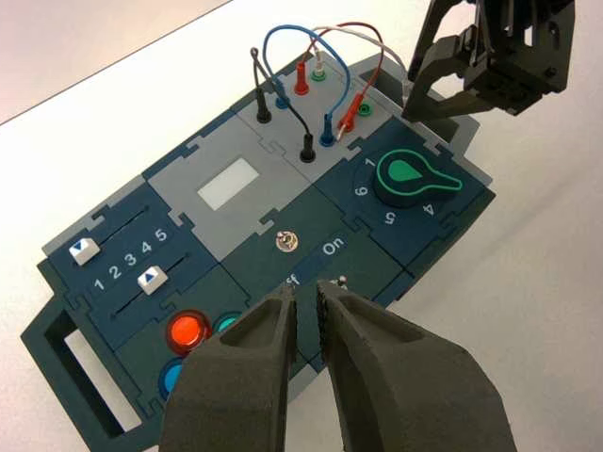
Query: Depth comparison between pixel column 353, row 21 and pixel column 346, row 106: which is farther? Answer in a sentence.
Result: Pixel column 353, row 21, it's more distant.
Query: Tell me how far into the scene pixel column 366, row 86 sits, measured from the camera. [mm] Tell me briefly.
Result: Roughly 380mm.
Query: Is pixel column 329, row 428 out past 180mm from the camera?
Result: Yes
Query: Does pixel column 138, row 121 appear deeper in the image than pixel column 530, row 381?
Result: Yes
Query: What's the depth of pixel column 4, row 252 in this frame, in mm? Answer in a sentence.
Result: It's about 383mm away.
Query: how far between pixel column 329, row 428 and pixel column 138, row 121
[mm] Tell me briefly.
Result: Roughly 365mm.
